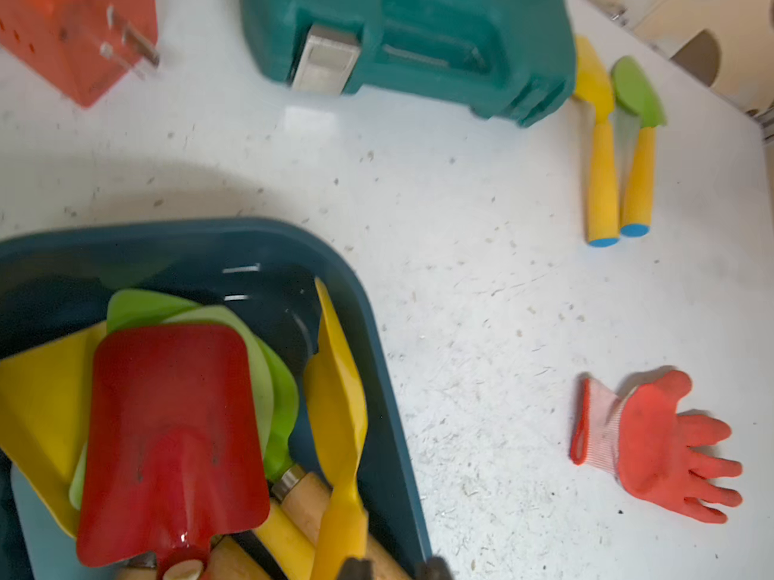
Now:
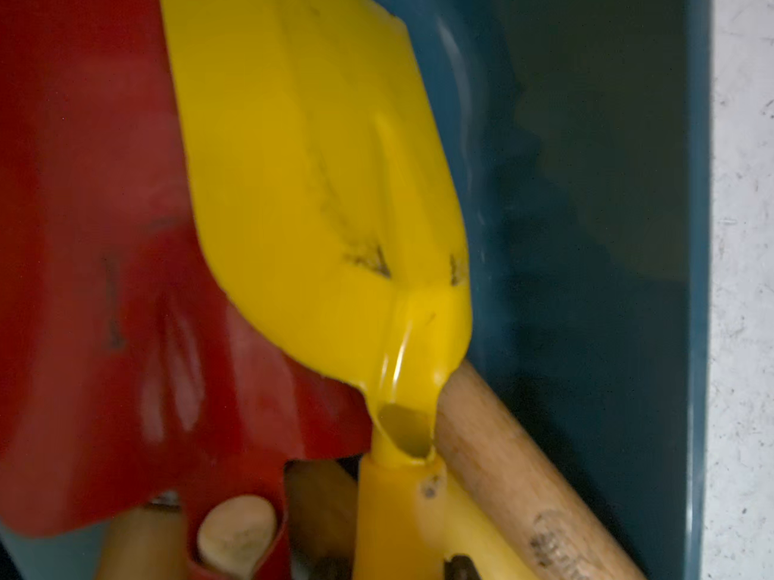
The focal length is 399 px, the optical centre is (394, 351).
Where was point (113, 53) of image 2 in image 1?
[146, 362]
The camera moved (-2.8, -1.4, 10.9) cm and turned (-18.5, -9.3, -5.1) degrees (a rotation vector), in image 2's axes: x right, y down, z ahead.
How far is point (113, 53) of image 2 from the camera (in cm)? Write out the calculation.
Same point in image 1: (146, 362)
Lens distortion: small, but non-square pixels can throw off triangulation
Depth by eye ~ 6.6 cm
